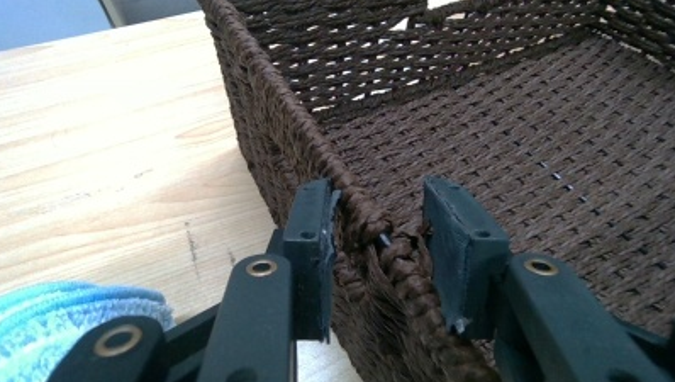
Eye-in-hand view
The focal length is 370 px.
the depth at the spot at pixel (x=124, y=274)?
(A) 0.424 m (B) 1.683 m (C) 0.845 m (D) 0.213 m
D
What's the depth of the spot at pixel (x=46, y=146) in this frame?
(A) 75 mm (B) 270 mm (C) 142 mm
B
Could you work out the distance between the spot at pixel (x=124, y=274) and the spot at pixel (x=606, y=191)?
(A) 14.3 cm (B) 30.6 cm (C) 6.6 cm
B
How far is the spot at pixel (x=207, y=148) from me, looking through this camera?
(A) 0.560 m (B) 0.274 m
B
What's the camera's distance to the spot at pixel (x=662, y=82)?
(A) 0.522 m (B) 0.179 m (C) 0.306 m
C
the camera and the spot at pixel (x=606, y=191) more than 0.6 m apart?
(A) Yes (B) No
B
